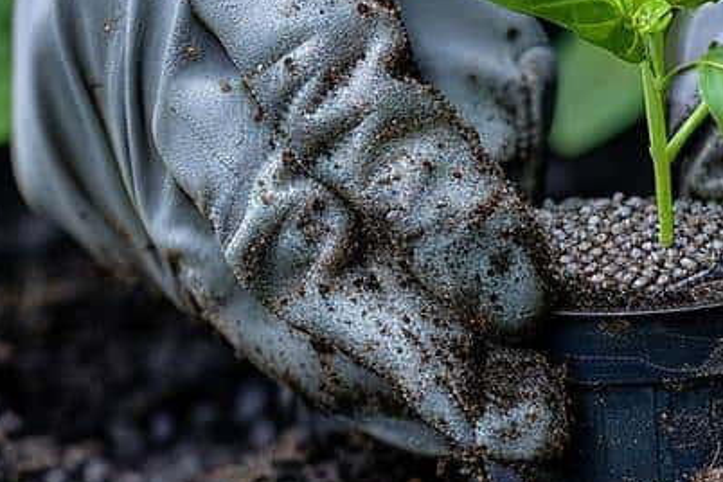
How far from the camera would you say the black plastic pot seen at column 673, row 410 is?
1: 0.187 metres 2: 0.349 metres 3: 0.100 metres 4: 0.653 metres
4
